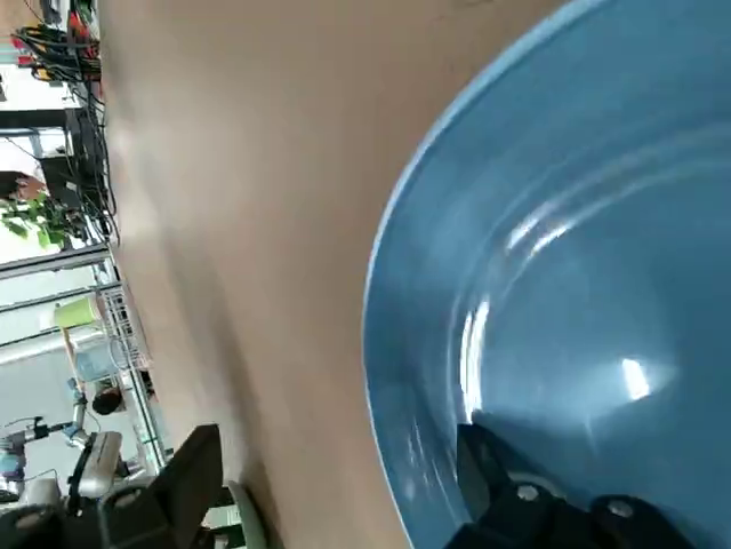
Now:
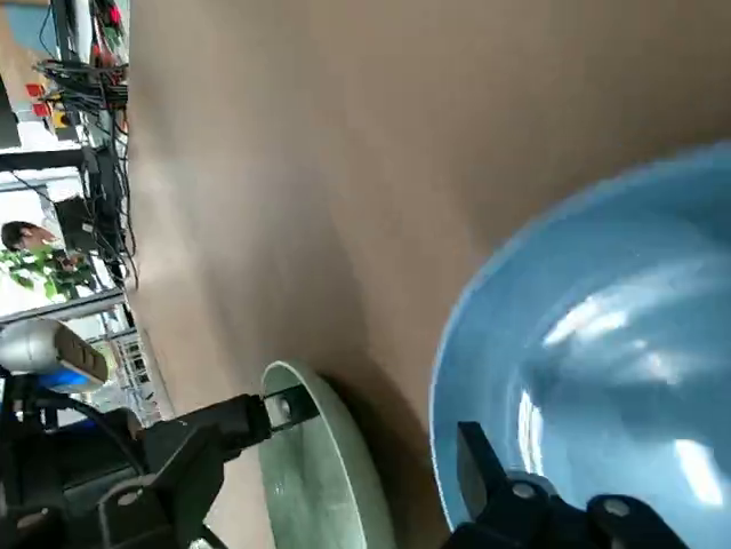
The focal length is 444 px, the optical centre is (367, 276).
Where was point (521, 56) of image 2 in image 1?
[306, 132]
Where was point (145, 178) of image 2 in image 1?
[119, 149]
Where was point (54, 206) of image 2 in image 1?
[40, 162]
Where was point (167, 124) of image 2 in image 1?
[131, 106]
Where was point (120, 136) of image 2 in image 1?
[97, 105]
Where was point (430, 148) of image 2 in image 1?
[275, 178]
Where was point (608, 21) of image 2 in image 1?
[335, 125]
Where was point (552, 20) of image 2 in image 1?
[315, 115]
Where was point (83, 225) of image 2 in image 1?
[67, 183]
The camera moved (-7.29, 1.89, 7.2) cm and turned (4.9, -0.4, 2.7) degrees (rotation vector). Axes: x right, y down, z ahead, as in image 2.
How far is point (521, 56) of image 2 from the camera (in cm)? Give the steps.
In image 1: (306, 132)
Lens distortion: small
Corrected for the turn = (306, 132) rotated by (-4.9, 0.4, -2.7) degrees = (305, 176)
Shift in x = 305 - 521 = -216 px
Pixels from centre = 305 - 367 = -62 px
Depth = (focal length · move right - pixels from centre · move ahead) / shift = (444 · (-7.29) - (-62) · 7.2) / (-216) = (-3236.76 - (-446.4)) / (-216) = -2790.36 / (-216) = 12.9 cm
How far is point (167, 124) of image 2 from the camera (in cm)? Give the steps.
In image 1: (131, 106)
Lens distortion: small
Corrected for the turn = (131, 106) rotated by (-4.9, 0.4, -2.7) degrees = (135, 160)
Shift in y = 160 - 124 = 36 px
Pixels from centre = 160 - 276 = -116 px
Depth = (focal length · move down - pixels from centre · move ahead) / shift = (444 · 1.89 - (-116) · 7.2) / 36 = (839.16 - (-835.2)) / 36 = 1674.36 / 36 = 46.5 cm
